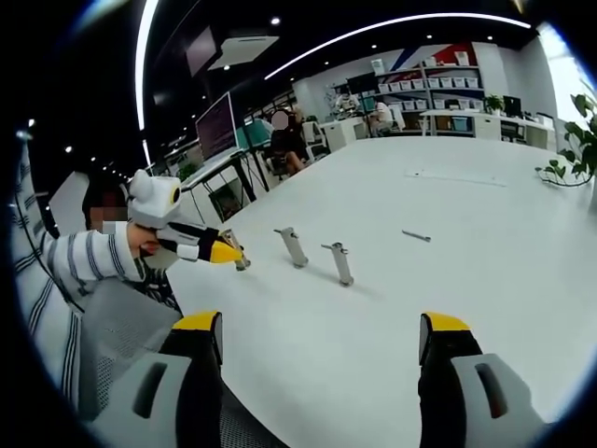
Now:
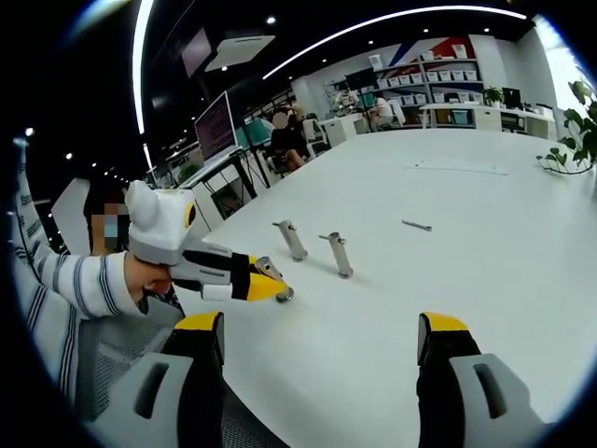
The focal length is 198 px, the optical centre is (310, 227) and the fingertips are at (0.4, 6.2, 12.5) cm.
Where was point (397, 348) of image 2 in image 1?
[397, 355]
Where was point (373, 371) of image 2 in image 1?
[373, 376]
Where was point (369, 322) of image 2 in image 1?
[369, 330]
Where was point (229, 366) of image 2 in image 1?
[229, 368]
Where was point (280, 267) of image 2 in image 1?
[281, 274]
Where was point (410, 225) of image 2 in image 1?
[409, 235]
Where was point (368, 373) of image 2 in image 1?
[368, 378]
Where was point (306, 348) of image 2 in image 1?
[306, 353]
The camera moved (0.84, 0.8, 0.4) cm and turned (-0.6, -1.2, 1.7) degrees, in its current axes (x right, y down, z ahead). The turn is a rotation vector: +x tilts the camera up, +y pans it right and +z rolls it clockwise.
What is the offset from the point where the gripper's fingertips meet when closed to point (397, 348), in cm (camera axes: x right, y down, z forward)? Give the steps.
In image 1: (397, 355)
Lens distortion: too large to triangulate
Estimated depth ≈ 14.5 cm
Right of the camera ≈ 8.0 cm
Down from the camera ≈ 11.2 cm
From the fingertips = (right, down, depth) - fingertips = (8.0, 11.2, 14.5) - (0.4, 6.2, 12.5) = (7.6, 5.0, 2.0) cm
Between the fingers? no
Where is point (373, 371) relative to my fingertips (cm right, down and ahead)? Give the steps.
In image 1: (373, 376)
Lens distortion: too large to triangulate
Estimated depth ≈ 13.5 cm
Right of the camera ≈ 5.6 cm
Down from the camera ≈ 12.8 cm
From the fingertips = (right, down, depth) - fingertips = (5.6, 12.8, 13.5) - (0.4, 6.2, 12.5) = (5.2, 6.6, 1.0) cm
Between the fingers? no
